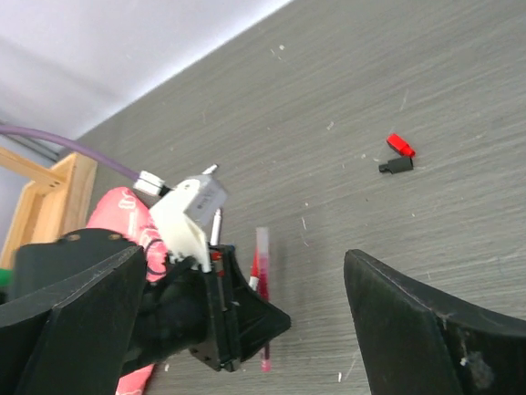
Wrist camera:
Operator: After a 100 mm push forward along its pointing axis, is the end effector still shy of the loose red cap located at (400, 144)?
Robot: Yes
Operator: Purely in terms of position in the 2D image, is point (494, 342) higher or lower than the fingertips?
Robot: Lower
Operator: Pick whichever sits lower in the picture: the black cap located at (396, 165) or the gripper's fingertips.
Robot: The gripper's fingertips
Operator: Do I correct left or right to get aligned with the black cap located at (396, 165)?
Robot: Right
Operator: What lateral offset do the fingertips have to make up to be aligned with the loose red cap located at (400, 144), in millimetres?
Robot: Right 165 mm
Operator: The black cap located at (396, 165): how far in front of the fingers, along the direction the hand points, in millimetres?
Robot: 200 mm
